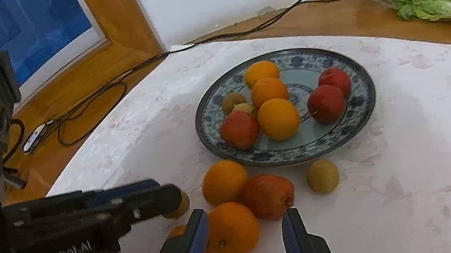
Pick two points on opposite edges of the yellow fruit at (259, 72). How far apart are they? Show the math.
True size ~ 3.5 cm
Endpoints: (244, 78), (276, 67)
Apparent size = sqrt((276 - 244)**2 + (78 - 67)**2) = 34 px
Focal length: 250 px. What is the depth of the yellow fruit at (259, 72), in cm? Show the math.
Distance = focal length * true size / apparent size = 250 * 3.5 / 34 = 25.7 cm
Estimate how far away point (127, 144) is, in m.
0.290
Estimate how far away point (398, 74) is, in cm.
22.4
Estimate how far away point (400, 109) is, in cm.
19.4
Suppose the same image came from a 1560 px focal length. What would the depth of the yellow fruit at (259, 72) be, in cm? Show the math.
Distance = focal length * true size / apparent size = 1560 * 3.5 / 34 = 160.6 cm
